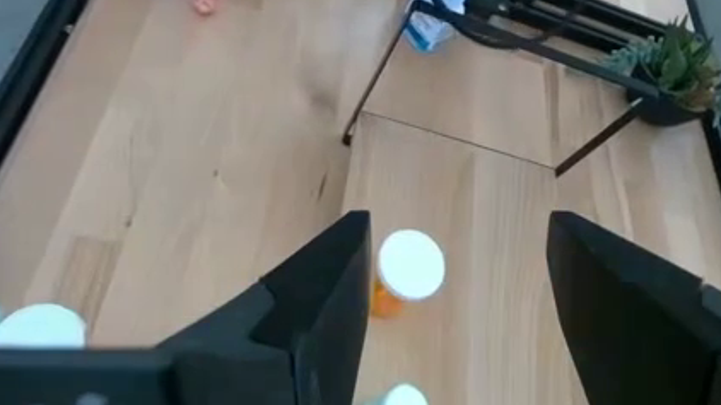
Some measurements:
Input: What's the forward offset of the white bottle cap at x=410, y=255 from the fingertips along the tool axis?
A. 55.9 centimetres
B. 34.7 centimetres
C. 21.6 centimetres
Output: C
